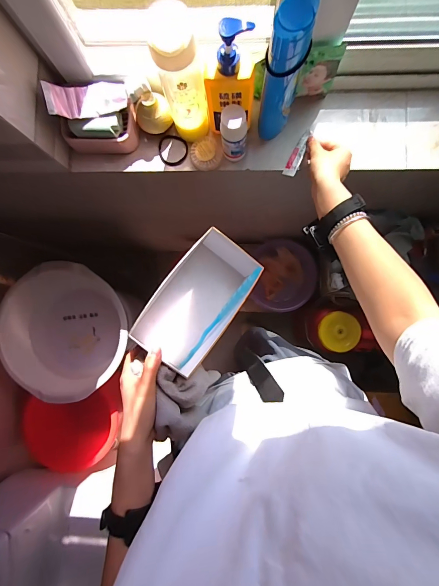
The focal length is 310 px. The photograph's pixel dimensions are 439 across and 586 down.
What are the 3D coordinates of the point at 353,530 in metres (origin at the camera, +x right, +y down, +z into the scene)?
(0.083, 0.147, 0.190)

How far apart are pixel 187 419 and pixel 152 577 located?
17.0 cm

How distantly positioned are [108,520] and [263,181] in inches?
38.97

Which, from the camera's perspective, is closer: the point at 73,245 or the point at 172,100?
the point at 172,100

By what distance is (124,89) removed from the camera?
485 mm

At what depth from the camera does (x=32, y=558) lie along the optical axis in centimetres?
90.9

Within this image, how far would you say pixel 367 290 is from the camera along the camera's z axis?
0.376m

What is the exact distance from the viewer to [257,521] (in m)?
0.239

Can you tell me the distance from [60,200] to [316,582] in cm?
108.3

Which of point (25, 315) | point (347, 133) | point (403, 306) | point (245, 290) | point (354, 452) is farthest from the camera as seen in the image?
point (25, 315)

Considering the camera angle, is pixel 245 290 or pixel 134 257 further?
pixel 134 257

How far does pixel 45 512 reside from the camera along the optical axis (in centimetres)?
96.7

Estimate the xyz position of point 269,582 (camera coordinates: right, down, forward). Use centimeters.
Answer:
(3.3, 18.9, 20.1)

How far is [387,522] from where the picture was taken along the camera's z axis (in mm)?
183

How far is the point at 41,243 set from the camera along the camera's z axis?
1039 millimetres

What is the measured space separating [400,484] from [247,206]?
3.229 ft

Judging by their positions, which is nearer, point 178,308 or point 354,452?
point 354,452

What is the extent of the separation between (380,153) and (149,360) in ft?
1.688

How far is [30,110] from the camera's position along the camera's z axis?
0.463 m

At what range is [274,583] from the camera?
0.198 metres

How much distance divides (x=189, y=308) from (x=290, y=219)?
735 mm

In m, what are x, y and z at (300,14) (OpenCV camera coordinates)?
(0.087, -0.302, 0.334)

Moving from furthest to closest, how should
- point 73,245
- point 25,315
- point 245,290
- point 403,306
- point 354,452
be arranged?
point 73,245 > point 25,315 > point 245,290 > point 403,306 > point 354,452
